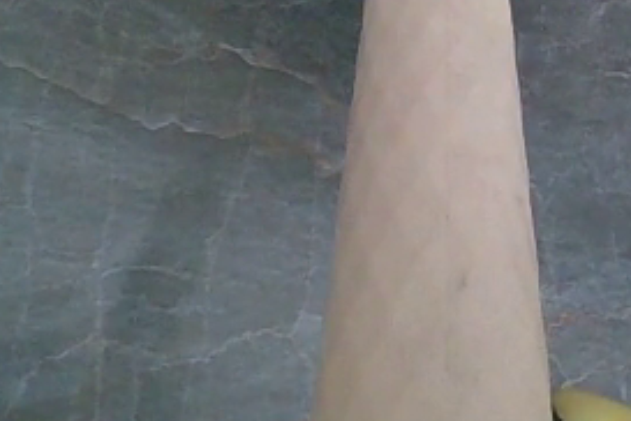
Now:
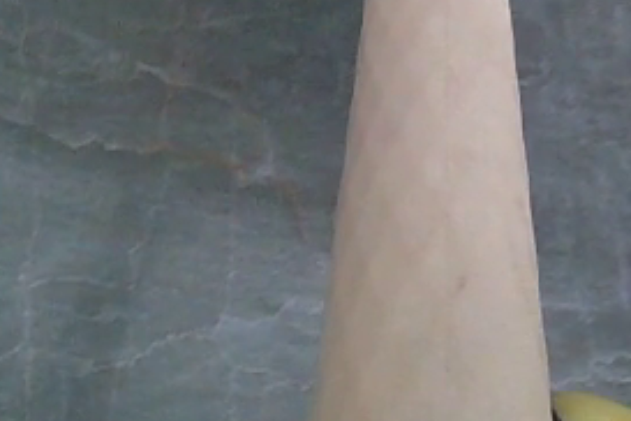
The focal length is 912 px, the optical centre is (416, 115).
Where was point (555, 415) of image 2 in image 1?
on the gripper
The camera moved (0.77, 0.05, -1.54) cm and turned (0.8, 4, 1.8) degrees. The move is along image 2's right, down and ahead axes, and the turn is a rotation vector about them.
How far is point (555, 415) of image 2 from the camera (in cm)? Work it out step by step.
Match in image 1: it moves with the camera, so can't triangulate
Estimated depth ≈ 8.4 cm
